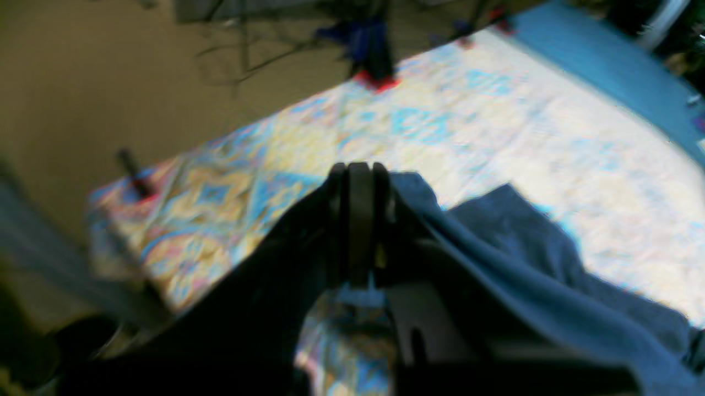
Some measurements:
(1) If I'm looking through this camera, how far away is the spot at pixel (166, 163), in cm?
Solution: 35.1 cm.
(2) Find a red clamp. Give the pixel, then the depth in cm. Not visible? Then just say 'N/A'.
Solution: (377, 80), 52.5 cm
